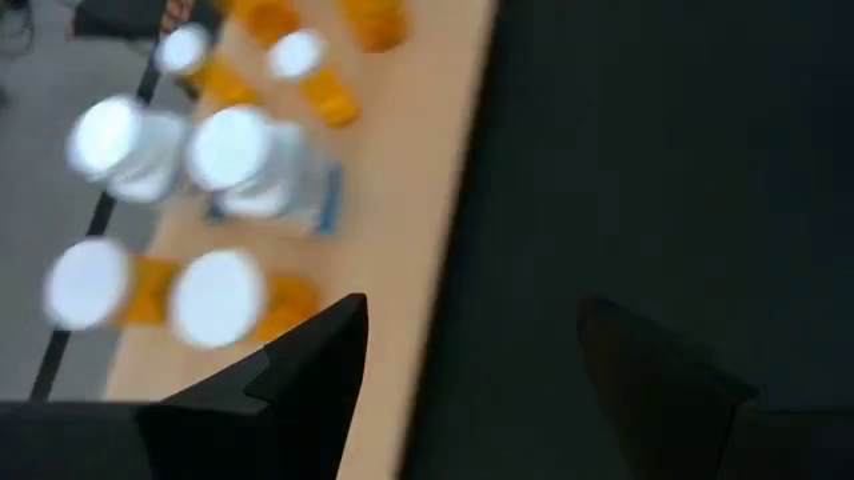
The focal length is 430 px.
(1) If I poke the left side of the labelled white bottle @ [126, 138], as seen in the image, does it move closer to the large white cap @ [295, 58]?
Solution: yes
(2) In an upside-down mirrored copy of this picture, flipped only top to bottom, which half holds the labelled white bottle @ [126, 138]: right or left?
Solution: left
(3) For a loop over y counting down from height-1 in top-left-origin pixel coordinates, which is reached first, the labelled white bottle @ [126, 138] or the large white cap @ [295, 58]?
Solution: the labelled white bottle
